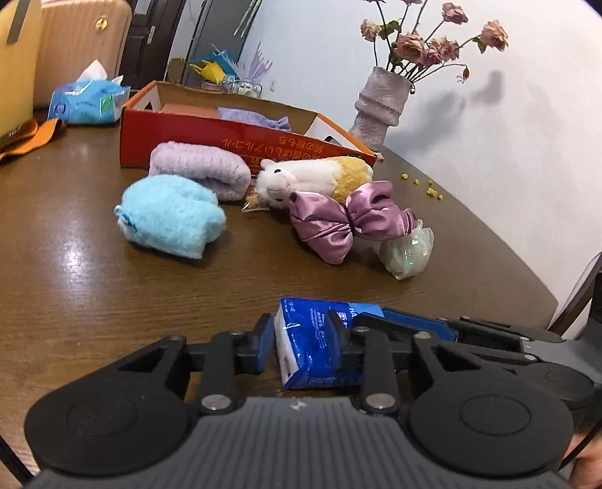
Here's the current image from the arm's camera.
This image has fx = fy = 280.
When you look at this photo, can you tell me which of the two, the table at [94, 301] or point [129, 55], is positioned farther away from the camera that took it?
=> The farther one is point [129, 55].
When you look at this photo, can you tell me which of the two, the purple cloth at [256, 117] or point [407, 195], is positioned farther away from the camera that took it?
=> The farther one is point [407, 195].
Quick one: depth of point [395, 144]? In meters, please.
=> Somewhere near 0.929 m.
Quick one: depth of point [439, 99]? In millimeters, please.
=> 742 mm from the camera.
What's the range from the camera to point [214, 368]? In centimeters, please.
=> The depth is 7.4 cm.
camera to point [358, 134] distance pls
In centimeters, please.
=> I'd estimate 74.9 cm.
